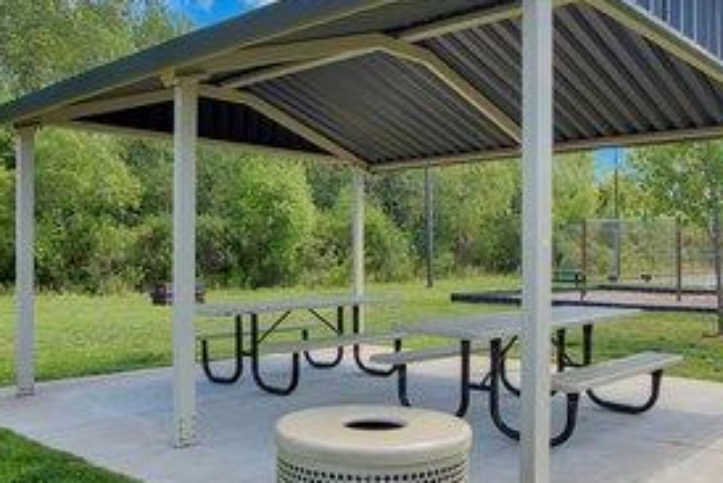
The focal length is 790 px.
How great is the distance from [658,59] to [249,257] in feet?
55.1

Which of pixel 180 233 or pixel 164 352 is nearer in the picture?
pixel 180 233

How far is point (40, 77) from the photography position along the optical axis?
27016 millimetres

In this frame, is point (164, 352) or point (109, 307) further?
point (109, 307)

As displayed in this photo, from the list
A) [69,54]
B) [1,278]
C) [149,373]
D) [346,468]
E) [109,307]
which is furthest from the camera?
[69,54]

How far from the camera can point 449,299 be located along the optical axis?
51.1ft

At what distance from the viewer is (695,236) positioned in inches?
839

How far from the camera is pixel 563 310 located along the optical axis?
617 cm

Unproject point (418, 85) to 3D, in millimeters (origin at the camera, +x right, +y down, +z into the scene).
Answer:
(473, -1234, 6296)

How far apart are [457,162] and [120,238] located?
12825 millimetres

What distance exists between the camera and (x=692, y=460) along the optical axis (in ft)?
13.9

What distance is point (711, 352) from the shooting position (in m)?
8.23

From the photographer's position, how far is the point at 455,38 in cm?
508

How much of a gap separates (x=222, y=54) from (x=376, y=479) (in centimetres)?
307

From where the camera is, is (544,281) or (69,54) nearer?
(544,281)

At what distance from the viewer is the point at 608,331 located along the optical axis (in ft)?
34.2

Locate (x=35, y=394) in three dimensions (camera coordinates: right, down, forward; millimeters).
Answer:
(-2565, 1231, 6658)

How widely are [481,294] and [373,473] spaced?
13.6 metres

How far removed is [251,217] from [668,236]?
11504 mm

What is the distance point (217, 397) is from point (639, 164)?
7.22m

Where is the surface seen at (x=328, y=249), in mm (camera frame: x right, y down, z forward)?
(-846, 238, 22779)

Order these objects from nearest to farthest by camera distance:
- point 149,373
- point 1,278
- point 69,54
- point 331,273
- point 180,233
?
1. point 180,233
2. point 149,373
3. point 1,278
4. point 331,273
5. point 69,54

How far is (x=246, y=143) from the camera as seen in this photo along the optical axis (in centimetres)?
754
